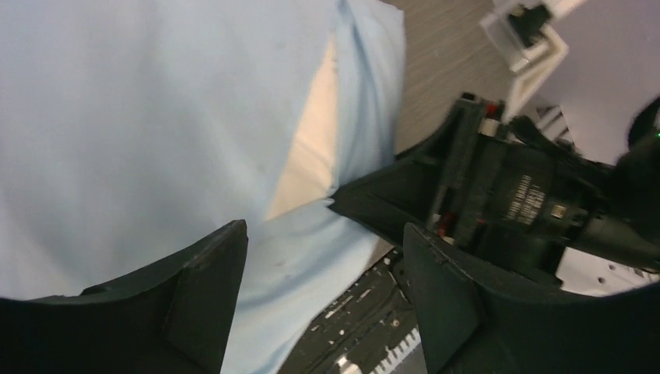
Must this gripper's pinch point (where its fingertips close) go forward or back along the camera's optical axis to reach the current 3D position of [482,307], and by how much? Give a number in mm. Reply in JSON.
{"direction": "back", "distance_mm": 75}

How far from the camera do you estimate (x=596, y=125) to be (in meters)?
0.533

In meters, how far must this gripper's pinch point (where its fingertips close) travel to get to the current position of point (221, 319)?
0.056

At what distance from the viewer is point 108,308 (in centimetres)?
5.7

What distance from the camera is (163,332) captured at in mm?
76

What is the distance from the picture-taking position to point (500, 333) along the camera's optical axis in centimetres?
6.6

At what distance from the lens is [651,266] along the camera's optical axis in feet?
0.611

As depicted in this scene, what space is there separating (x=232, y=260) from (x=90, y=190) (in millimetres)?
107

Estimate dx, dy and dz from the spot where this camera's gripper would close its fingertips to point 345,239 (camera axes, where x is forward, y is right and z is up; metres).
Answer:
(0.089, 0.014, -0.018)

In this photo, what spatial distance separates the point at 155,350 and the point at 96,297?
17 mm

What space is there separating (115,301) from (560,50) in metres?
0.227

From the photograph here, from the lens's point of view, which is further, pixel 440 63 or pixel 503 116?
pixel 440 63

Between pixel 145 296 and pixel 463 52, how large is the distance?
1.678ft

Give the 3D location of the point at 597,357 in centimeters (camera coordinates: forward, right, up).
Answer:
(4.7, 3.8, -2.4)

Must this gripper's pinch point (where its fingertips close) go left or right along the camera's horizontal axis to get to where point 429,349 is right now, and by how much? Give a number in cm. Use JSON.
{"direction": "right", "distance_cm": 3.6}

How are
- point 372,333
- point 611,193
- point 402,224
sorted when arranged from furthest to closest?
1. point 372,333
2. point 402,224
3. point 611,193

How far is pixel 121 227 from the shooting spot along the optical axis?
187 mm

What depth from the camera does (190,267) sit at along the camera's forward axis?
0.091 meters

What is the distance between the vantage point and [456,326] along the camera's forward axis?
88 millimetres

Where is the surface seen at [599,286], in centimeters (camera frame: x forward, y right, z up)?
(31.0, 25.2, -9.1)

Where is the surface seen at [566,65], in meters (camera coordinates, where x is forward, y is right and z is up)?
(0.510, 0.363, 0.190)

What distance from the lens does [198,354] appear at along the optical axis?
96 millimetres

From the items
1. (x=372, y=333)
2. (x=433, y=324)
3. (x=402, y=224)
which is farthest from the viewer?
(x=372, y=333)

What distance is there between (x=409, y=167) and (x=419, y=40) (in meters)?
0.296

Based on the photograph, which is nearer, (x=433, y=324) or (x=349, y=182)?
(x=433, y=324)

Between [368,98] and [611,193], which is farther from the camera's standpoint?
[368,98]

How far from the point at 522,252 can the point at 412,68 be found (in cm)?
25.8
